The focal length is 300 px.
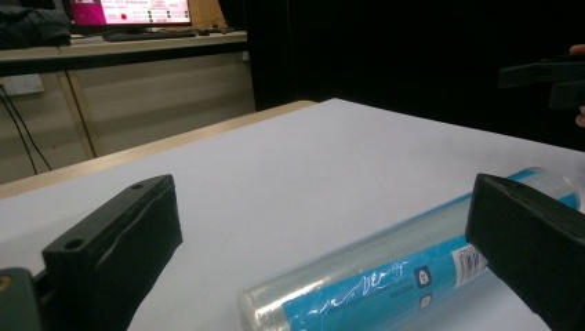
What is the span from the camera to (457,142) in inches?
18.99

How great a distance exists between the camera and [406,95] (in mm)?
865

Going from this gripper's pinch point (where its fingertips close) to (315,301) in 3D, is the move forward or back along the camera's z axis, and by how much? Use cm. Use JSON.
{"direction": "forward", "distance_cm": 4.9}

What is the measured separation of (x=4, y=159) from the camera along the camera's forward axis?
1.153m

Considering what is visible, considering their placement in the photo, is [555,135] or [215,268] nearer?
[215,268]

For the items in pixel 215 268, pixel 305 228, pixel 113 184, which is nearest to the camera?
pixel 215 268

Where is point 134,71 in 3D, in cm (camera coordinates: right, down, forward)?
(-74.3, -44.6, 139.8)

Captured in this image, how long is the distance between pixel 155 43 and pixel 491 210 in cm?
150.1

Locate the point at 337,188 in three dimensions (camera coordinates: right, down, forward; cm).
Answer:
(5.4, 2.7, 36.2)

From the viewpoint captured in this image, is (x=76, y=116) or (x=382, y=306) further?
(x=76, y=116)

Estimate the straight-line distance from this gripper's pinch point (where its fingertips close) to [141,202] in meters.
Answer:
0.062

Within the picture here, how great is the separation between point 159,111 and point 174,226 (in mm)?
1626

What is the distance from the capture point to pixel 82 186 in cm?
36.8

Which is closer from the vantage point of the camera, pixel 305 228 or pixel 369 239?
pixel 369 239

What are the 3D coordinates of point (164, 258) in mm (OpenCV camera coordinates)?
(-33, 24, 78)

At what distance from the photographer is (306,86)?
3.876 feet

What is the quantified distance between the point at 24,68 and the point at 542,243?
1437mm

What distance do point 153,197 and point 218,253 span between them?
0.205 meters

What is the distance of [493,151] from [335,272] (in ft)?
1.320

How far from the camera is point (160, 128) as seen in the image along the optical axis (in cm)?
157.6

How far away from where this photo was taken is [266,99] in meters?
1.442

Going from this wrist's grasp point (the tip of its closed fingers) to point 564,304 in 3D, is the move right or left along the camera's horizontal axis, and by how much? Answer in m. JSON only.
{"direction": "right", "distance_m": 0.045}

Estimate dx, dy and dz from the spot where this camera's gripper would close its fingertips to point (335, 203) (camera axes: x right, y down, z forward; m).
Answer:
(0.039, 0.034, 0.221)

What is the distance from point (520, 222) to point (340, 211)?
0.835 ft

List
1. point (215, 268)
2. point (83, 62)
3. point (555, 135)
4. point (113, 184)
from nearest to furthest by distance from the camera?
point (215, 268) < point (113, 184) < point (555, 135) < point (83, 62)

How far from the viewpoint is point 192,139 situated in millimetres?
582

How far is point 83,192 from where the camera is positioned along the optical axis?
0.357 m
